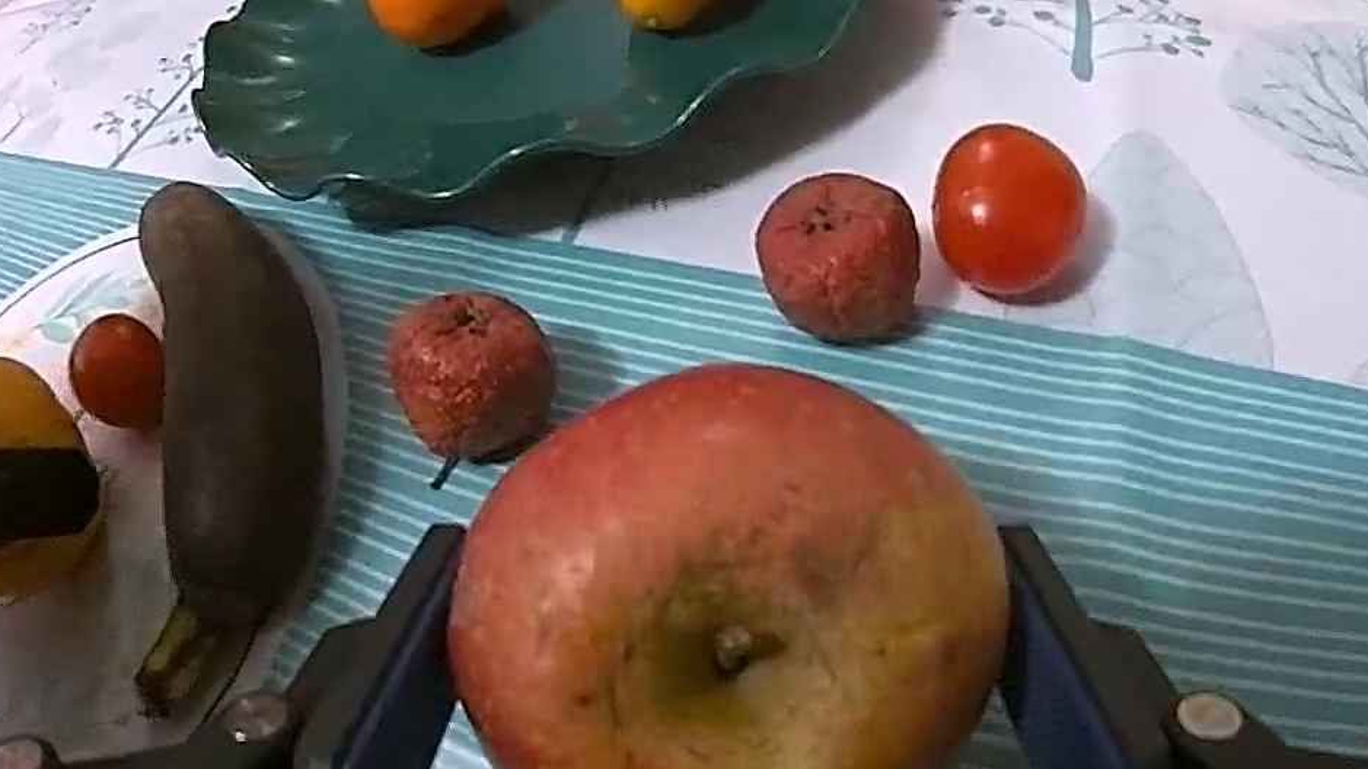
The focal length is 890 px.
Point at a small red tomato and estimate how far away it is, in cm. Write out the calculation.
Position in the image: (1013, 198)
Edge pixels: (937, 177), (1075, 246)
Size in pixels = √((1075 − 937)² + (246 − 177)²) = 154 px
Actual size ≈ 3.0 cm
Depth = focal length × actual size ÷ size in pixels = 890 × 3.0 ÷ 154 = 17.3 cm
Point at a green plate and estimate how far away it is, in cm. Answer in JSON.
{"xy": [308, 92], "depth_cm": 25.5}
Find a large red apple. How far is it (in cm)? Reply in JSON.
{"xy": [729, 612], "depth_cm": 8.9}
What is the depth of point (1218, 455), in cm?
14.6
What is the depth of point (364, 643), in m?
0.087
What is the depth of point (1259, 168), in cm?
19.2
